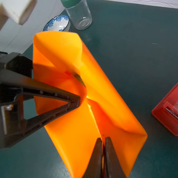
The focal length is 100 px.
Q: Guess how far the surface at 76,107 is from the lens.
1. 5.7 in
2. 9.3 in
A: 1.
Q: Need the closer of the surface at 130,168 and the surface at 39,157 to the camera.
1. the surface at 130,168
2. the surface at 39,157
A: 1.
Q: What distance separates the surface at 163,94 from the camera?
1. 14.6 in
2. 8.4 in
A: 2.
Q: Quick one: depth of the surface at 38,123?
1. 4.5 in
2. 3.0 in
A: 1.
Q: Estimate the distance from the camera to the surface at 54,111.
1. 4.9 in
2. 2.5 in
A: 1.
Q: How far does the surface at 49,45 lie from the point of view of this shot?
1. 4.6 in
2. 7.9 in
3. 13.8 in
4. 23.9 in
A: 1.
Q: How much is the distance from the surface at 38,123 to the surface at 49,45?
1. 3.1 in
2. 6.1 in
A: 1.
